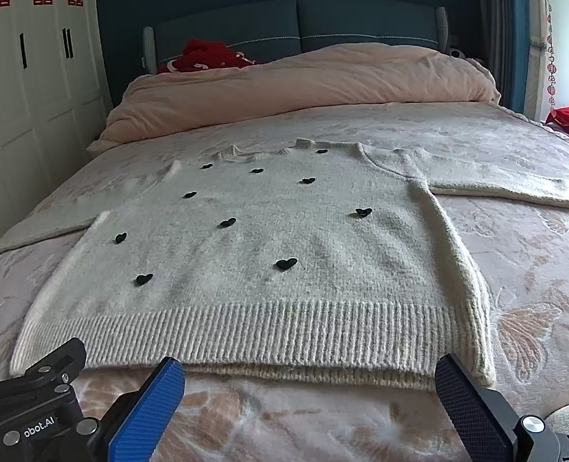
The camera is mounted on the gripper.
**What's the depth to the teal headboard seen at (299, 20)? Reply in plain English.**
Estimated at 1596 mm.

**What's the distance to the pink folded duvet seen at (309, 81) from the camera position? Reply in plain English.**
That's 1070 mm.

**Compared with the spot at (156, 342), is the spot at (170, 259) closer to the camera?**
Nope

